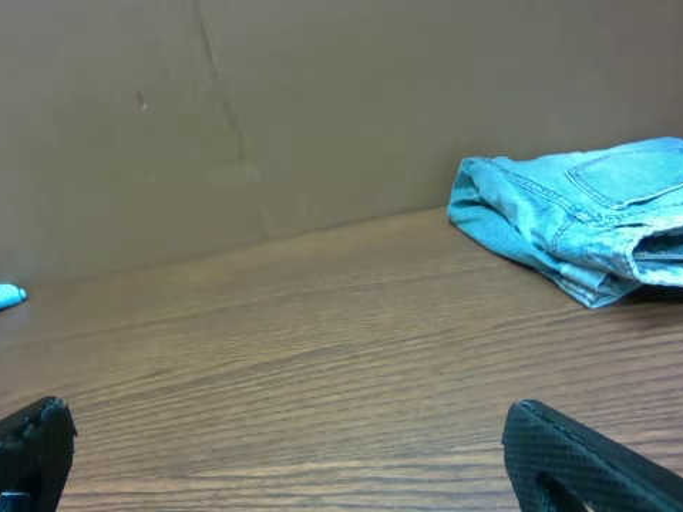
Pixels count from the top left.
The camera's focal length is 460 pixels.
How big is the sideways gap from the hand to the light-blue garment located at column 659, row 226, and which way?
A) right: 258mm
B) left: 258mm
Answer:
A
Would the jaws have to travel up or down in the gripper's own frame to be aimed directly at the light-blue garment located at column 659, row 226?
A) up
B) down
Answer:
B
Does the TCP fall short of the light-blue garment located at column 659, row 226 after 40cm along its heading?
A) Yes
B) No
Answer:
B
